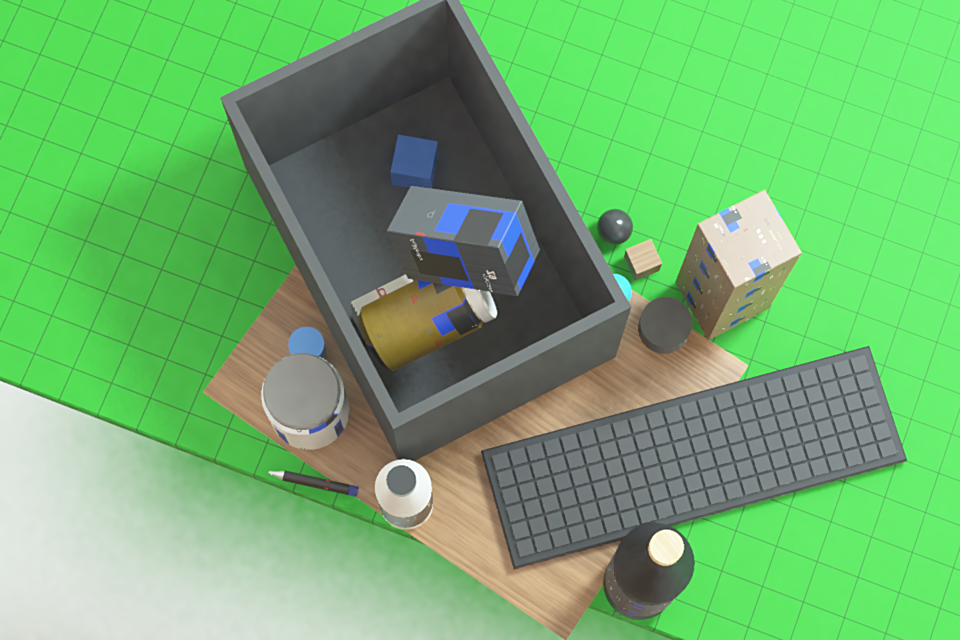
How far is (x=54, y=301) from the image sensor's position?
6.927 feet

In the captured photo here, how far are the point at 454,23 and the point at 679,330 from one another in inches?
15.97

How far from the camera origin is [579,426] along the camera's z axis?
2.065 metres

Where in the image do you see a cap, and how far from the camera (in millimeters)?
(665, 325), 2076 millimeters

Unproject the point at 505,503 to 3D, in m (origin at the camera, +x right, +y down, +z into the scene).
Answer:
(0.027, 0.193, 2.042)

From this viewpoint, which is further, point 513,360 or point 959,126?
point 959,126

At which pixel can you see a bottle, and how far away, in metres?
[404,494], 1.908 metres

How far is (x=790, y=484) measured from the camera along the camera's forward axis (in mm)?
2051

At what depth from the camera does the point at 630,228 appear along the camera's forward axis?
210.2 centimetres

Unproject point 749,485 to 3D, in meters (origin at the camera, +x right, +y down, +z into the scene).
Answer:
(0.284, 0.175, 2.047)

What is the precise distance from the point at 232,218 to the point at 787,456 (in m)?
0.656

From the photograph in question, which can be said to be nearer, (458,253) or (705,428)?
(458,253)

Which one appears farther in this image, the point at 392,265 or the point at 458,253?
the point at 392,265

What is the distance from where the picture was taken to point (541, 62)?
218.1 cm

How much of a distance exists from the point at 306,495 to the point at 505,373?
12.20 inches

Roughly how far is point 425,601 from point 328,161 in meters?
0.788

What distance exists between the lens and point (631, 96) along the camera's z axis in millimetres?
2171

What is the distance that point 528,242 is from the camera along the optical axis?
1.891m

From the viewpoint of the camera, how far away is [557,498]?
204.6cm
